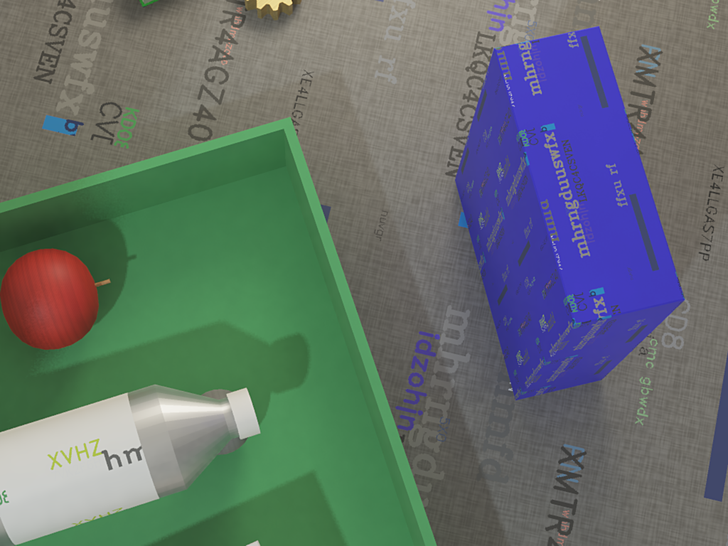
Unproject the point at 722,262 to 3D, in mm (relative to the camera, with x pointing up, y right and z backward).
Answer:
(7, 253, -969)

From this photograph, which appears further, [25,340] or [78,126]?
[78,126]

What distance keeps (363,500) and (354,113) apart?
0.278m

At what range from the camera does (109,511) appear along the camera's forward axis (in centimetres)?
83.6

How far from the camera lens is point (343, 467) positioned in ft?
3.012

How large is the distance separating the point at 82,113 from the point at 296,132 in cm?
15.4

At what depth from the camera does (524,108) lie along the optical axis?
756 millimetres

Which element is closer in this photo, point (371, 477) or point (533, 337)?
point (533, 337)

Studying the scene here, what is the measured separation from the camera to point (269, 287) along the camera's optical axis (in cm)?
95.0

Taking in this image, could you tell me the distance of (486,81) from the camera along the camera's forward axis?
80.3cm

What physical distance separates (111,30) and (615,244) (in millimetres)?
445

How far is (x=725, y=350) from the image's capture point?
95.2 cm

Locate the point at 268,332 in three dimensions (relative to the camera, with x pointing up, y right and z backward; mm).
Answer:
(-41, -66, -941)

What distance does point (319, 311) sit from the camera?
94.6 cm

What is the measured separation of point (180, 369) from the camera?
0.932 metres

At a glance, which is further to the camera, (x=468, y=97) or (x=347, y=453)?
(x=468, y=97)

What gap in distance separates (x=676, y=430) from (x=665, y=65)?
270 mm

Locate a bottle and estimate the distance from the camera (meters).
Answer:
(111, 456), 0.819 meters
